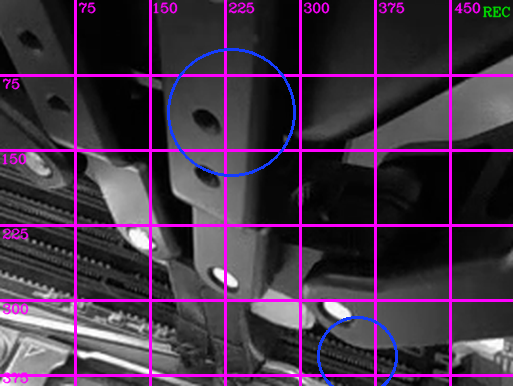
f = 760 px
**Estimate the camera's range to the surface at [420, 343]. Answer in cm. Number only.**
10.3

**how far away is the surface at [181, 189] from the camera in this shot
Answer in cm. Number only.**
9.9

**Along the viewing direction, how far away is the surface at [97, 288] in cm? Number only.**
16.0

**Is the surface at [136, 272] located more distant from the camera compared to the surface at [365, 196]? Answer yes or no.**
Yes.

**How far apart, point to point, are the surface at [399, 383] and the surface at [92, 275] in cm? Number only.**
7.0

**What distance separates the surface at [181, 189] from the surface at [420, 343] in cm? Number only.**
3.9

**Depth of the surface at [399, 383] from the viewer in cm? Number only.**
15.7

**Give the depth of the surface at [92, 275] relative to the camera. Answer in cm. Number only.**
16.2

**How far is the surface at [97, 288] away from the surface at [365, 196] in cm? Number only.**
7.3

